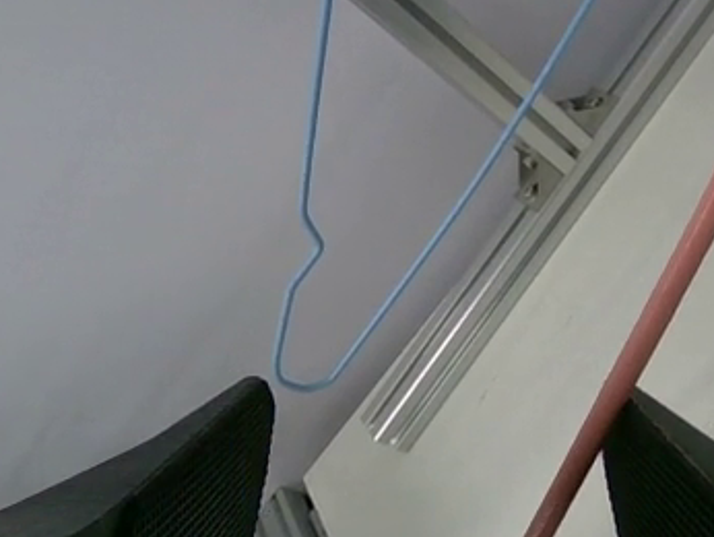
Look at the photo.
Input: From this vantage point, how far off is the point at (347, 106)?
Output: Roughly 67.5 centimetres from the viewpoint.
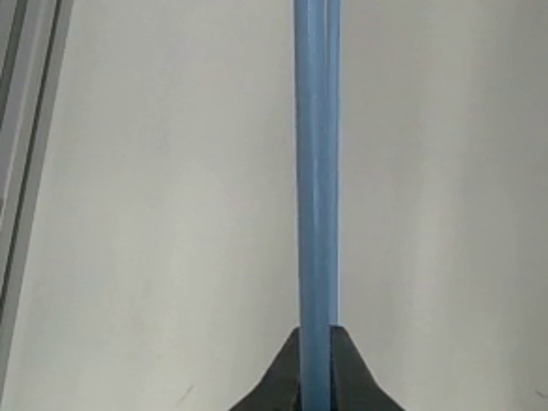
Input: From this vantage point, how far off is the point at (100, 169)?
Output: Roughly 55.4 centimetres from the viewpoint.
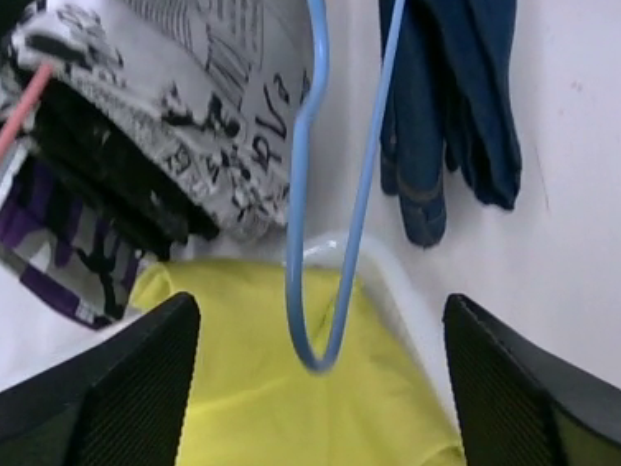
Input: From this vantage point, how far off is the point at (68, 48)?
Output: Roughly 26.0 centimetres from the viewpoint.
